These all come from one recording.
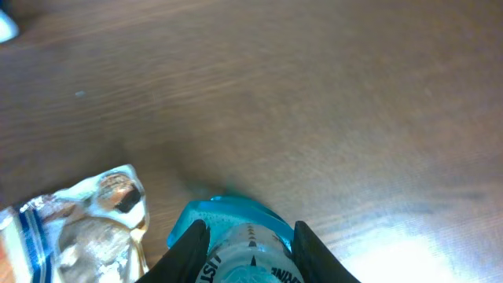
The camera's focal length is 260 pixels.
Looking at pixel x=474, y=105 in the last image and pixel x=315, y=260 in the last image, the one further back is pixel x=474, y=105 in the last image.
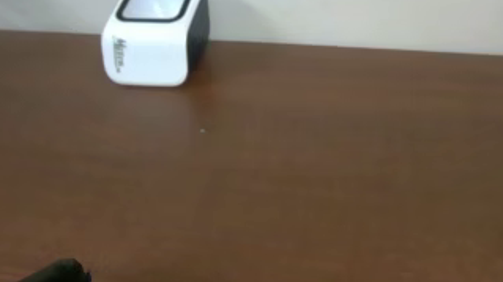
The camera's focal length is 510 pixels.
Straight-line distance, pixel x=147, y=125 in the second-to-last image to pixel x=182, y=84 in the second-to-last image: five centimetres.
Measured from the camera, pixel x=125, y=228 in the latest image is thirty-eight centimetres away.
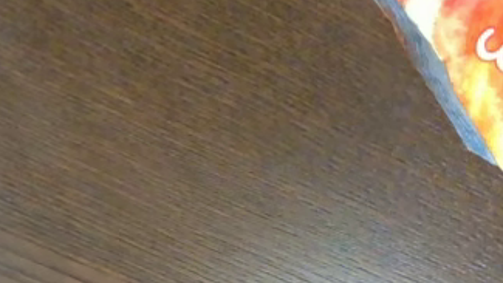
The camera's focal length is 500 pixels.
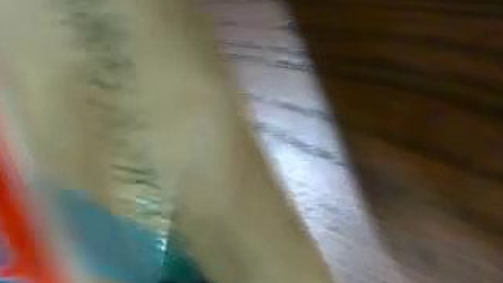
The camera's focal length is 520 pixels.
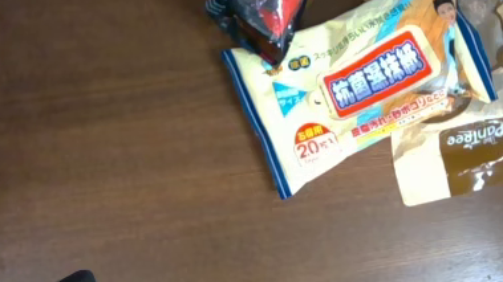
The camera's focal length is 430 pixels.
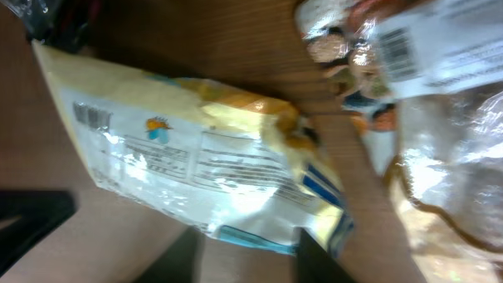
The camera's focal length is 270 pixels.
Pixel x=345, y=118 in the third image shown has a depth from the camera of seventeen centimetres.
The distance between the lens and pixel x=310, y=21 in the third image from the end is eleven centimetres.
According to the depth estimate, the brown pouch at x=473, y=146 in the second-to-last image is thirty-seven centimetres from the camera.
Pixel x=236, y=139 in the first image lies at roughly twenty-five centimetres from the camera.
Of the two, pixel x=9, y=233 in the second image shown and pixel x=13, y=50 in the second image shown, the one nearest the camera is pixel x=9, y=233 in the second image shown.
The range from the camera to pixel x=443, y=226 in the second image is thirty-four centimetres.
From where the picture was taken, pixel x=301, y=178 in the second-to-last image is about thirty-seven centimetres away.
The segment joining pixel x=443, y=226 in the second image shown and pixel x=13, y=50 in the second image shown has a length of fifty-six centimetres.
